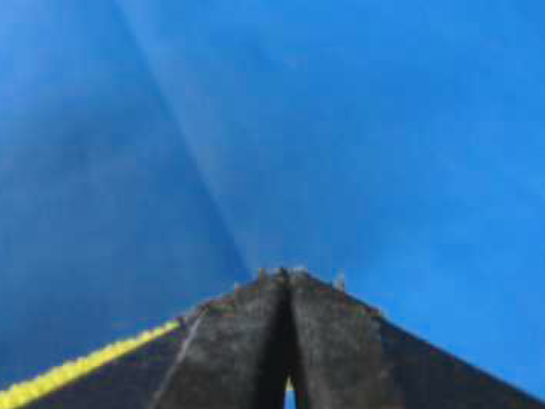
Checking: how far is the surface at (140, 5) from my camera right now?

37.8 centimetres or so.

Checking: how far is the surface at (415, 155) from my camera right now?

35.3 centimetres or so.

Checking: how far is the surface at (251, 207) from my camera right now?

34.8 centimetres or so.

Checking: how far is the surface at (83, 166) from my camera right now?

35.4 centimetres or so.

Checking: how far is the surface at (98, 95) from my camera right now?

36.5 centimetres or so.

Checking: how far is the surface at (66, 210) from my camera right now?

34.8 centimetres or so.

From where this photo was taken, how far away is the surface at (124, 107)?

Looks like 36.3 centimetres.

